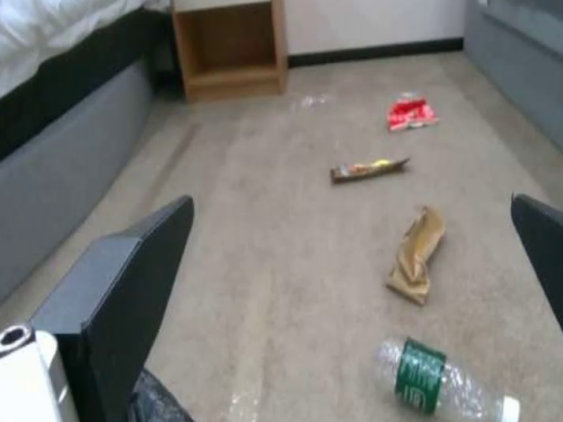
Estimate how far from the lens the point at <258, 103> is. Use cm. No need to be exact. ~153 centimeters.
Need the farther of the point at <351, 410> and the point at <346, 46> from the camera. The point at <346, 46>.
camera to the point at <536, 177> distance pls
Use cm. No need to be exact. ~87 centimeters.
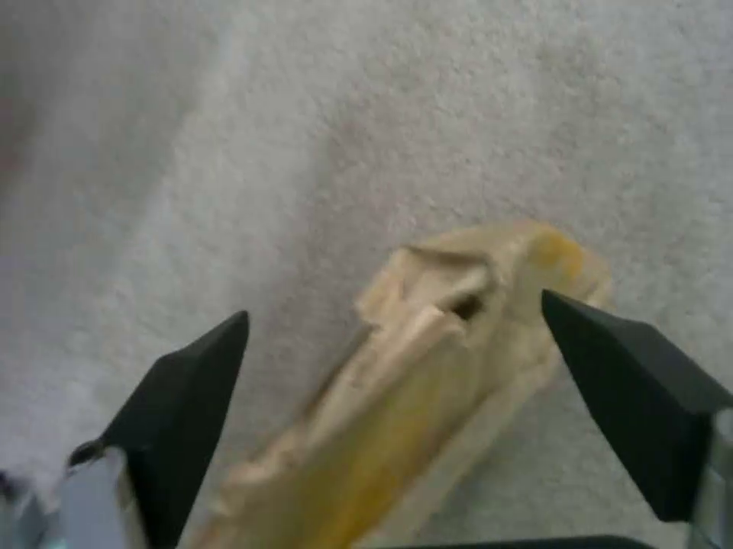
Estimate how far from the lens the point at <410, 77> is. Use cm. No need to be exact. ~22 centimeters.
Need the farther of the point at <447, 123> and the point at <355, 505> from the camera. The point at <447, 123>.
camera to the point at <381, 181> distance pls
Use cm. No need to be exact. ~20 centimeters.
